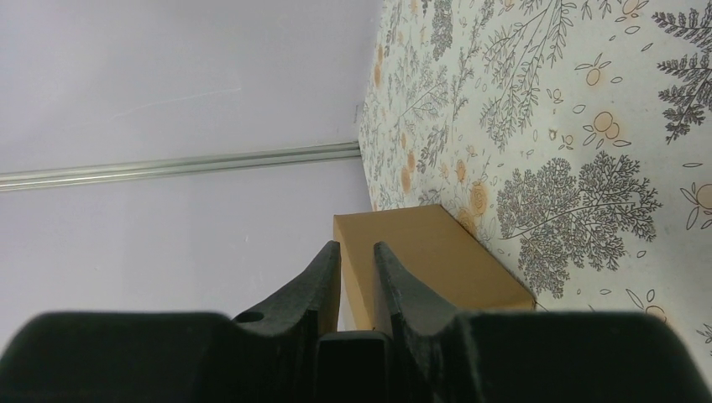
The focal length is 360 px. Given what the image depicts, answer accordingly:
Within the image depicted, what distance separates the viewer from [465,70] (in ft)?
1.03

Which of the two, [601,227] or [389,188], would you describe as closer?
[601,227]

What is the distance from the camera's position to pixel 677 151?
149mm

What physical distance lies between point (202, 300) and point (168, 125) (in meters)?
0.36

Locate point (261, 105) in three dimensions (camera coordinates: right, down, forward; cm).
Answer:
(-19.6, -20.1, 72.6)

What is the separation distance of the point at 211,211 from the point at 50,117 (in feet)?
1.09

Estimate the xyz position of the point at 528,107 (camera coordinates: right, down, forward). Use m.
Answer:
(0.112, -0.065, 0.239)

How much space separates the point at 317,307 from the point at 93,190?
94.5 cm

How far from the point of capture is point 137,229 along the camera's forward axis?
2.595ft

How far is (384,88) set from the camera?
22.44 inches

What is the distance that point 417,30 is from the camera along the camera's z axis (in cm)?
41.0

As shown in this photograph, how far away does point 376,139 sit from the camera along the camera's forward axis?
65.7 cm

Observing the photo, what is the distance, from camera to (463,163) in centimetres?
34.0

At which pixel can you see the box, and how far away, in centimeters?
(428,260), 30.1 centimeters

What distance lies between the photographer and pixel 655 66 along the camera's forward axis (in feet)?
0.51

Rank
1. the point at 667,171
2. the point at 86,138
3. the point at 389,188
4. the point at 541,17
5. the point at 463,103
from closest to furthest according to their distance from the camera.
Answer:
the point at 667,171 → the point at 541,17 → the point at 463,103 → the point at 389,188 → the point at 86,138

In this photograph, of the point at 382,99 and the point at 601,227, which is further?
the point at 382,99

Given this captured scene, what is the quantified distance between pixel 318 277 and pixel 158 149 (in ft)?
2.71
